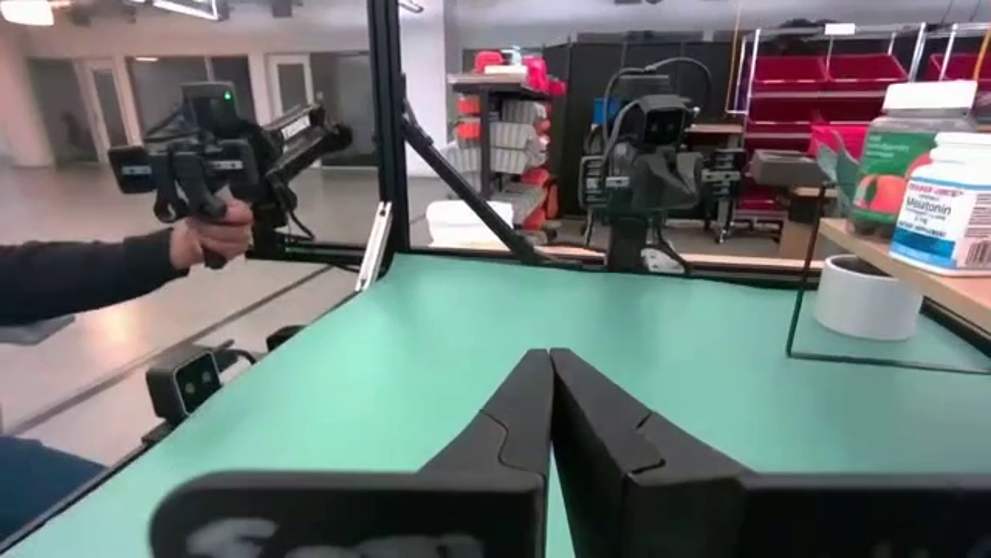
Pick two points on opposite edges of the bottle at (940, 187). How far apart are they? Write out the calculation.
Real span ≈ 8.6 cm
Endpoints: (940, 134), (940, 273)
Span in the image = 273 - 134 = 139 px
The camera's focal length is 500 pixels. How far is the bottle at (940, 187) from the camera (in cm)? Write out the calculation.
Distance from the camera = focal length · real span / span in the image = 500 · 8.6 / 139 = 30.9 cm
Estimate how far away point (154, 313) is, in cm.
275.1
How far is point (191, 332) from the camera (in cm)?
254.6
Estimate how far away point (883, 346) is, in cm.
53.7
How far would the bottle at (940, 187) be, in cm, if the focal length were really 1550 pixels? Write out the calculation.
Distance from the camera = focal length · real span / span in the image = 1550 · 8.6 / 139 = 95.9 cm
